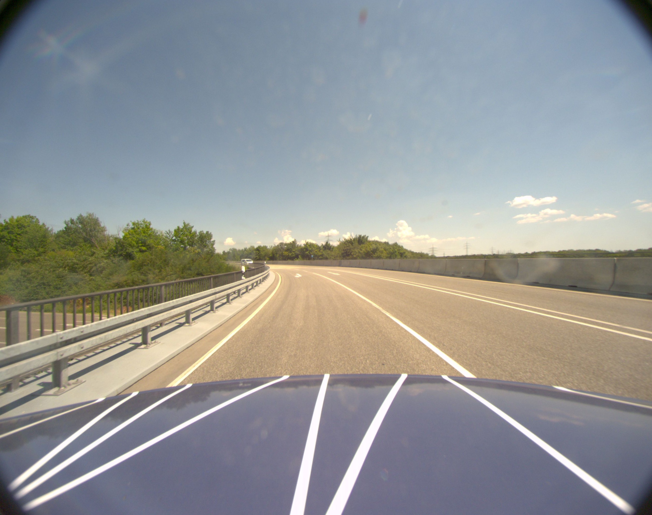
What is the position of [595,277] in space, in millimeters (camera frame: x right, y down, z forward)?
(9651, 639, 8238)

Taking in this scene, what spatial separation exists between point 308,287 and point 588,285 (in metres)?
12.1

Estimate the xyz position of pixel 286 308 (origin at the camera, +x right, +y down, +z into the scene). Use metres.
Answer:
(-1.46, 1.71, 8.10)

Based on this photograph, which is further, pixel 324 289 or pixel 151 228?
pixel 151 228

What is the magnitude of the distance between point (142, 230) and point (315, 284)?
184 feet

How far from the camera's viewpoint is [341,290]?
39.3 ft

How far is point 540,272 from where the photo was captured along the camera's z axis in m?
10.2

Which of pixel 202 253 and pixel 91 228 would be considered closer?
pixel 202 253

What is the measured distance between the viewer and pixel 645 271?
702 centimetres

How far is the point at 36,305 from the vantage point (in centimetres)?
3494

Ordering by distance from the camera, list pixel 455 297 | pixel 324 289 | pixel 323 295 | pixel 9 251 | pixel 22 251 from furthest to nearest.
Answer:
pixel 22 251, pixel 9 251, pixel 324 289, pixel 323 295, pixel 455 297

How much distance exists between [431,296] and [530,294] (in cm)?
374

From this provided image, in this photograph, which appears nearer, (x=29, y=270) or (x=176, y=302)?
(x=176, y=302)

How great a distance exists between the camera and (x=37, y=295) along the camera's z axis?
3863 centimetres

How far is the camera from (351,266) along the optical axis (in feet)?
119

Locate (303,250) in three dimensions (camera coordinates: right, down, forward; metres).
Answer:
(-7.80, -3.27, 76.06)

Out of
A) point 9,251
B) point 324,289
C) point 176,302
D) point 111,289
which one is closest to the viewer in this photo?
point 176,302

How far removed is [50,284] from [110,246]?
11.7m

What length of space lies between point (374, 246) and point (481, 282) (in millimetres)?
30392

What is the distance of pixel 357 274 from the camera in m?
21.8

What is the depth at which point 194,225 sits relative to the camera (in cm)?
5592

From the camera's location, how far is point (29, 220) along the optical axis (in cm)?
5442

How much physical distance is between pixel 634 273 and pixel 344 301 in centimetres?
928
